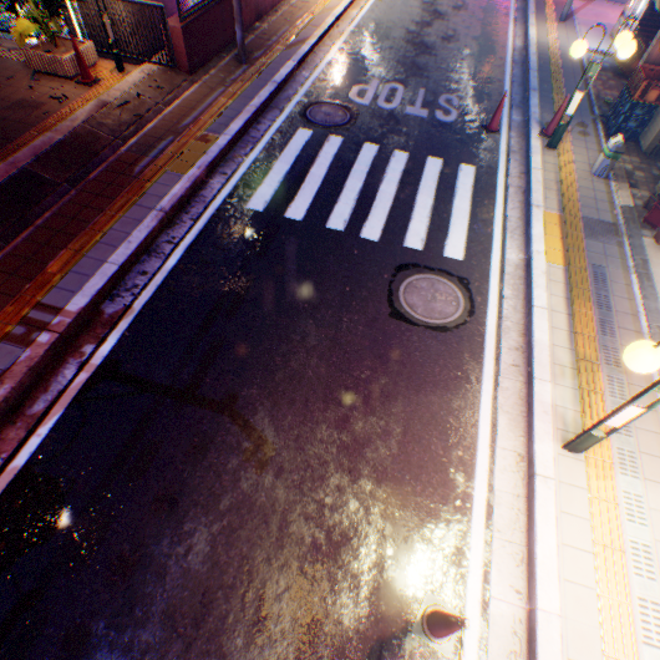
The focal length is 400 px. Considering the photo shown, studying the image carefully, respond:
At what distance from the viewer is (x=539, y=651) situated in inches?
138

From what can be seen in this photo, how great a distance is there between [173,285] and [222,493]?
3356mm

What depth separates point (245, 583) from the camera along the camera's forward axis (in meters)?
3.86

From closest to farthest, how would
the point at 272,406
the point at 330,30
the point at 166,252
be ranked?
the point at 272,406 < the point at 166,252 < the point at 330,30

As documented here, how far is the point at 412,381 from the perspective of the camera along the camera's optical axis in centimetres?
547

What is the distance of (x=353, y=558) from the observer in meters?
4.07

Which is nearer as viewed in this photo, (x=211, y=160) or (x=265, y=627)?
(x=265, y=627)

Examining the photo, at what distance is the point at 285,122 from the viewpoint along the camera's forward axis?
960 cm

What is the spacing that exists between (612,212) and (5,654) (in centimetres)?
1090

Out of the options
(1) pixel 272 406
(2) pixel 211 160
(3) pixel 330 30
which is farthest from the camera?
(3) pixel 330 30

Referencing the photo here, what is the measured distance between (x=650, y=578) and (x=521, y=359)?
113 inches

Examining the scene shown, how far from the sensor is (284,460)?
4.66m

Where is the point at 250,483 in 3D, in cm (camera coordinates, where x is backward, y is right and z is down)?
(-447, -90, 177)

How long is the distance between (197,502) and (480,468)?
11.0 ft

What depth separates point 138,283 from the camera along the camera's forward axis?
6195 millimetres

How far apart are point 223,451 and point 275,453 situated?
622 millimetres

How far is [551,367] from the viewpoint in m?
5.53

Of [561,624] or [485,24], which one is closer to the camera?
[561,624]

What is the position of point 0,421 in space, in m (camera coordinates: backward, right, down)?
(-4.68, -3.91, 1.10)

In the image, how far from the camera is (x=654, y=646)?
3.60 metres

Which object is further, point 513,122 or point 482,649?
point 513,122

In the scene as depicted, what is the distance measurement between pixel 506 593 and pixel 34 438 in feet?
18.1

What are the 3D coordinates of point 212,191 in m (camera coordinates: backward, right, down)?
(-7.76, -2.24, -2.62)
